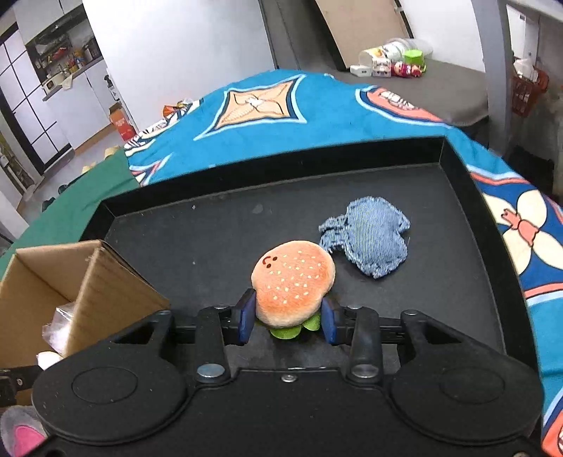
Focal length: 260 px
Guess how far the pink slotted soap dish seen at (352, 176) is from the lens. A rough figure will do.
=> I'd need a view that shows the pink slotted soap dish, and this one doesn't.
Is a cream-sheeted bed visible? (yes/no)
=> no
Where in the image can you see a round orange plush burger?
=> (293, 281)
